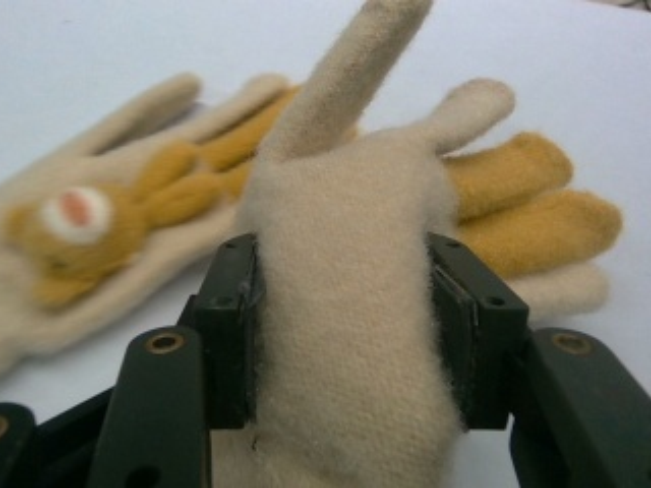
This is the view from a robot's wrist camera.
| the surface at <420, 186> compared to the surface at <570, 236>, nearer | surface at <420, 186> |
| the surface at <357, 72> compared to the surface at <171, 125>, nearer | surface at <357, 72> |
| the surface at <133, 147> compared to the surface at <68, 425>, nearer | surface at <68, 425> |
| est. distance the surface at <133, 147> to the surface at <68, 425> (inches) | 5.4 |
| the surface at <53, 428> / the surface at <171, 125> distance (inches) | 6.5 |
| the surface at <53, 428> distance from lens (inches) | 2.3 |
